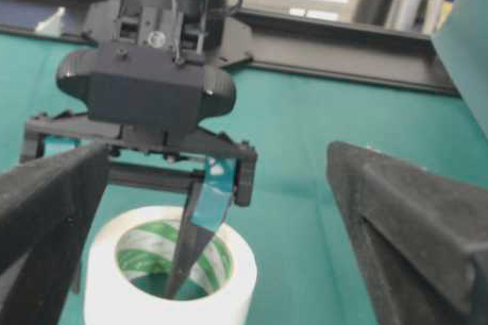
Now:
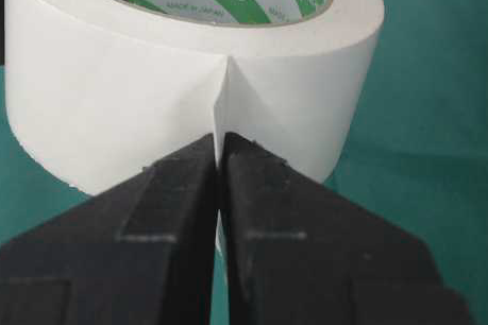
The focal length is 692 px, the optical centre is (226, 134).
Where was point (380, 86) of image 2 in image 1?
hidden
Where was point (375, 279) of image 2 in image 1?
on the gripper
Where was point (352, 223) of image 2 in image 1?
on the gripper
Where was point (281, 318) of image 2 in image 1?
on the gripper
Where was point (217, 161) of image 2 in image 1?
moved
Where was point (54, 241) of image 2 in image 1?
on the gripper
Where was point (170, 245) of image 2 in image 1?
on the gripper
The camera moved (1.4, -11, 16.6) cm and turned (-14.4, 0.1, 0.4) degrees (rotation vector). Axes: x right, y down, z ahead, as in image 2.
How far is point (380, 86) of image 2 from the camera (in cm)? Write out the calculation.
Match in image 1: hidden, so can't triangulate
Depth by eye ≈ 50.3 cm
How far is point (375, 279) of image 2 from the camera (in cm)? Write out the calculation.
Match in image 1: it moves with the camera, so can't triangulate
Depth by eye ≈ 8.0 cm
